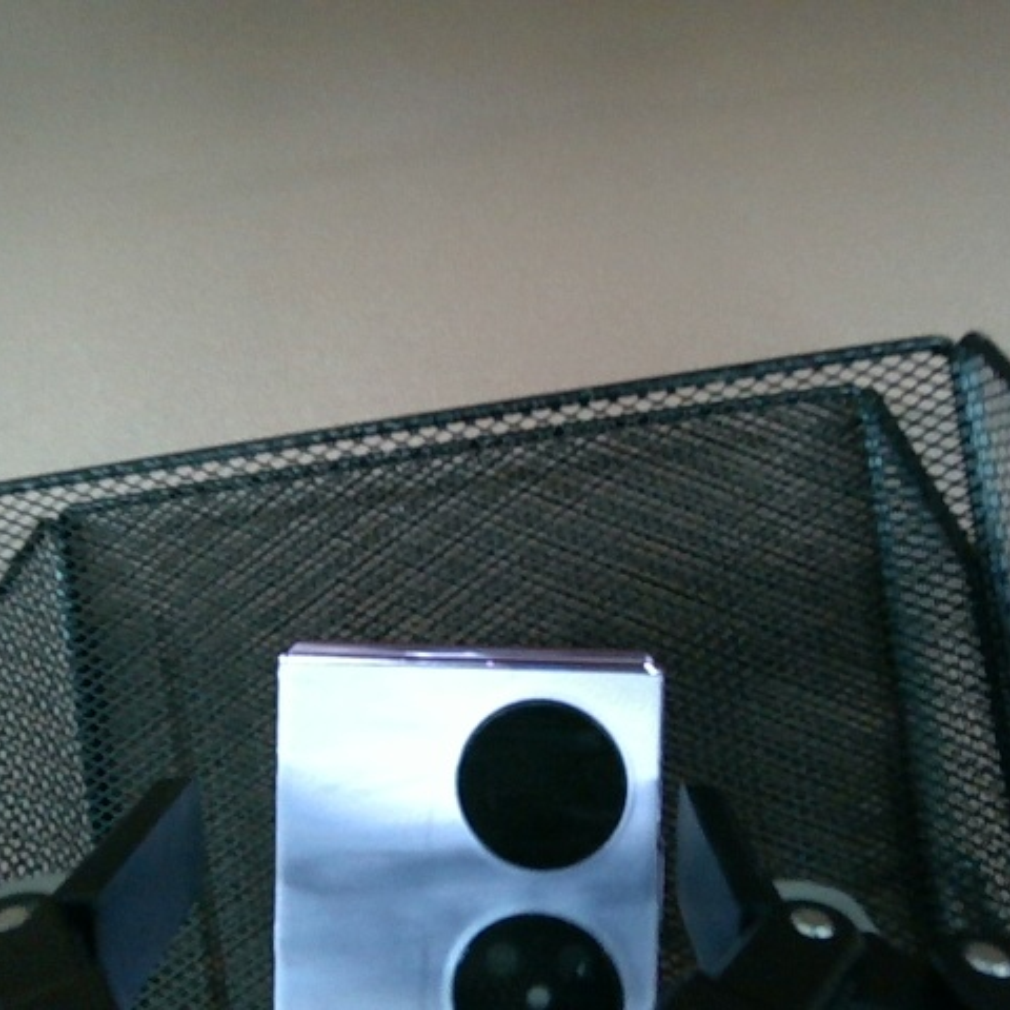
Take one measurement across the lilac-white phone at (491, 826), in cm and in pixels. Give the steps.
Real size ≈ 7.1 cm
Edge pixels: (276, 826), (661, 826)
Apparent size = 661 - 276 = 385 px
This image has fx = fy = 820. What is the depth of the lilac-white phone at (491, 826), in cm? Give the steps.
Depth = focal length * real size / apparent size = 820 * 7.1 / 385 = 15.1 cm
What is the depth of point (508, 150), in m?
0.244
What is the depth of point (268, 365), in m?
0.249
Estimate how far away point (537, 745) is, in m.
0.148
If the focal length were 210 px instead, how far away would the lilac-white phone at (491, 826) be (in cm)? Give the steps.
Depth = focal length * real size / apparent size = 210 * 7.1 / 385 = 3.9 cm
